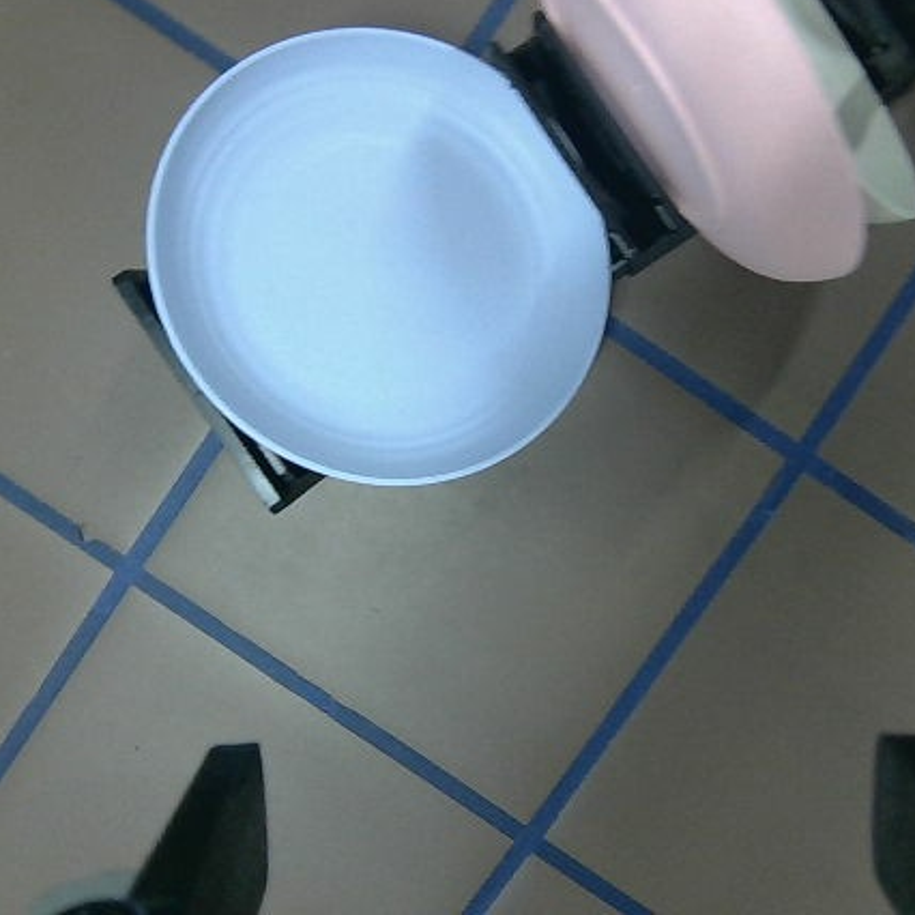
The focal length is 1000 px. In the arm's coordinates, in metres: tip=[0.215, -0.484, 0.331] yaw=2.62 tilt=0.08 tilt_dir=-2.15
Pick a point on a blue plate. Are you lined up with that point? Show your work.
Blue plate: pixel (374, 250)
Spot straight below the gripper: (512, 499)
Offset right in the picture ~ -0.062 m
Offset up in the picture ~ 0.119 m
Picture right, in the arm's axes = (cos(yaw), sin(yaw)) = (cos(2.62), sin(2.62)) = (-0.867, 0.498)
Picture up, in the arm's axes = (-sin(yaw), cos(yaw)) = (-0.498, -0.867)
Move = offset right * picture right + offset up * picture up = -0.062 * (-0.867, 0.498) + 0.119 * (-0.498, -0.867) = (-0.006, -0.134) m
New position = tip + move = (0.215, -0.484) + (-0.006, -0.134) = (0.209, -0.618) m
Distance to move = sqrt((-0.006)**2 + (-0.134)**2) = 0.134 m
Lined up (within 0.02 m)? 0.134 >= 0.02, so no
